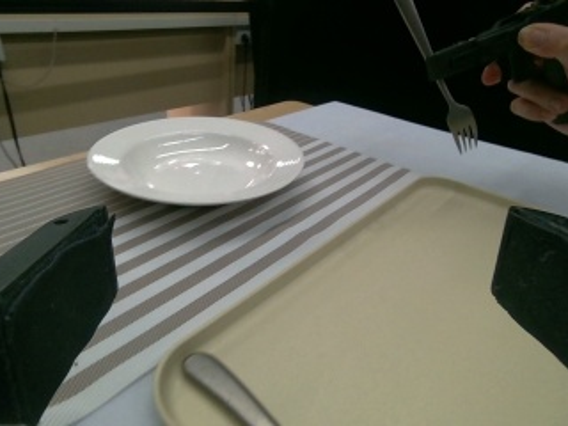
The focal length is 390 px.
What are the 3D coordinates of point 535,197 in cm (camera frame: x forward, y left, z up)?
(44.8, -28.2, 1.7)

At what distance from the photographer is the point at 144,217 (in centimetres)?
33.8

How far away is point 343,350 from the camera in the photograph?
232 millimetres

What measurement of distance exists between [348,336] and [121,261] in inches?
6.78

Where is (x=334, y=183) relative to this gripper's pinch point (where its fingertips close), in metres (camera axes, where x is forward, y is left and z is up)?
(0.320, -0.052, 0.034)

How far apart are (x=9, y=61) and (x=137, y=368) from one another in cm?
143.8

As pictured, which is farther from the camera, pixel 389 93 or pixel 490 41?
pixel 389 93

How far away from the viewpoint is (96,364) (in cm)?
20.8

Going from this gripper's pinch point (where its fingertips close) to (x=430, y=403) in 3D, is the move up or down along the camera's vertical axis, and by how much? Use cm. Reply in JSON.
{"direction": "down", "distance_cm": 9.9}

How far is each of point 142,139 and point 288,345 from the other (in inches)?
11.53

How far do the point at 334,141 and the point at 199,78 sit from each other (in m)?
1.515

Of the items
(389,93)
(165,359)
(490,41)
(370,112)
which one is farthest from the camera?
(389,93)

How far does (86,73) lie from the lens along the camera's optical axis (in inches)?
56.34

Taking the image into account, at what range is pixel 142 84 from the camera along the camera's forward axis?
1641mm

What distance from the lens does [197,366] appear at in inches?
8.06

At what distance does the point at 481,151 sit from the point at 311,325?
436 mm

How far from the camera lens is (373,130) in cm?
60.5

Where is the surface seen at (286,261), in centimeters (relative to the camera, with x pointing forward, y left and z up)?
(30.5, -0.2, -3.8)

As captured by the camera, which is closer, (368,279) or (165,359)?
(165,359)

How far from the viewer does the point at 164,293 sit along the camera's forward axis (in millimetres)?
261

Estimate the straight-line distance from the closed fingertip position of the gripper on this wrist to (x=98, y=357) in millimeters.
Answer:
167

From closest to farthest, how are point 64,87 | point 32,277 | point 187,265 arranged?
point 32,277, point 187,265, point 64,87

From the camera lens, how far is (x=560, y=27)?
0.318m

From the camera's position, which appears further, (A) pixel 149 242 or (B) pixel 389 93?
(B) pixel 389 93

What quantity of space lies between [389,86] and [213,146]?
2.967 ft

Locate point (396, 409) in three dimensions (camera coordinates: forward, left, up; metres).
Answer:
(0.202, -0.058, -0.102)

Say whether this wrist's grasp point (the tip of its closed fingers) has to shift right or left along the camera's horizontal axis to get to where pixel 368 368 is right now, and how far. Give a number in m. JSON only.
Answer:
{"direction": "right", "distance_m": 0.044}
